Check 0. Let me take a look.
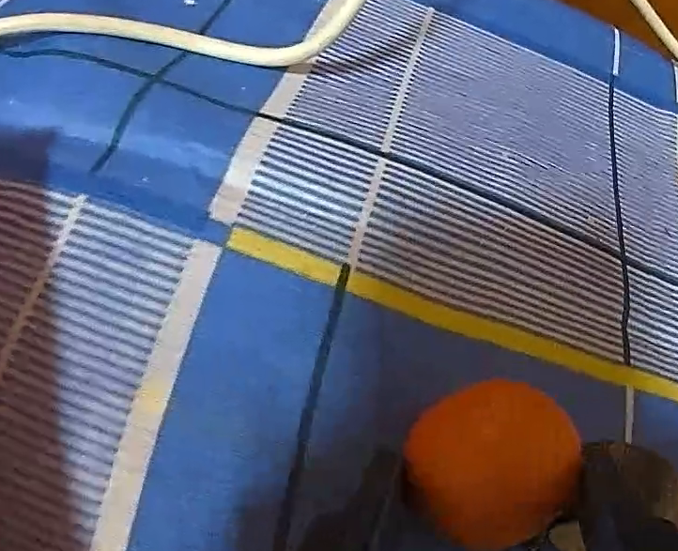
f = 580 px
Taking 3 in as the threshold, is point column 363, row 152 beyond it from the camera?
Yep.
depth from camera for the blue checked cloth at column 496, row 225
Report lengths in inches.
7.1 in.
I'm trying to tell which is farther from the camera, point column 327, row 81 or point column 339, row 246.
Point column 327, row 81.
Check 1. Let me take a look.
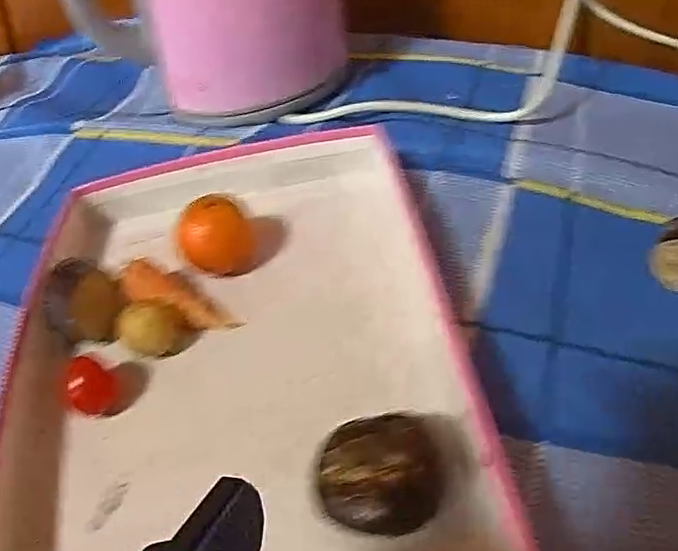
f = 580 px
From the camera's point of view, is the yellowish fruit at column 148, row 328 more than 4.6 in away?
Yep.
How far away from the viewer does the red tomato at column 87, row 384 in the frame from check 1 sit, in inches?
8.7 in.
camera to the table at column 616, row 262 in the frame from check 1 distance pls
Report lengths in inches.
10.5 in.
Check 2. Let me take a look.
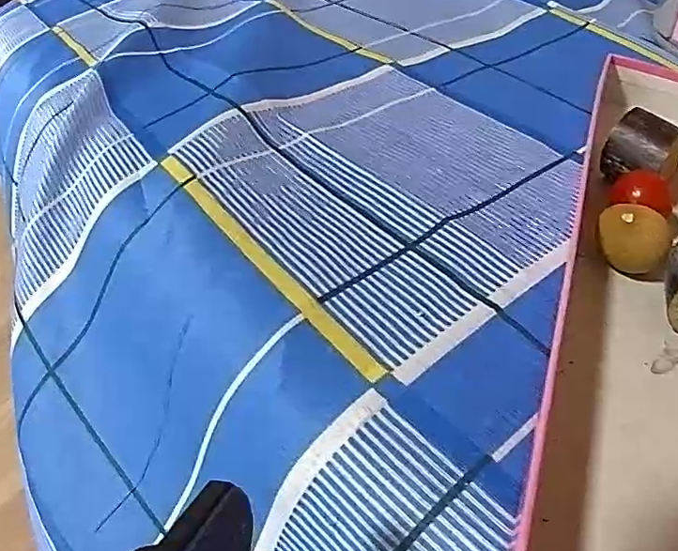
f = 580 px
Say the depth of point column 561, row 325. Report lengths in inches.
5.7 in.
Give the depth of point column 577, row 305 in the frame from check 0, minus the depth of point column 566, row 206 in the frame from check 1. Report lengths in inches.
-5.0 in.
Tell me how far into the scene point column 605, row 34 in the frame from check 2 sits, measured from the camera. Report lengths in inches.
14.4 in.
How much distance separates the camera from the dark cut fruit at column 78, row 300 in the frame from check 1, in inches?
9.6 in.
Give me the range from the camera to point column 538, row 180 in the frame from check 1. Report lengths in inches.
12.4 in.
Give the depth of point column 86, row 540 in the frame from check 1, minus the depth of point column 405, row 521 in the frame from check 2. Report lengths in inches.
1.8 in.
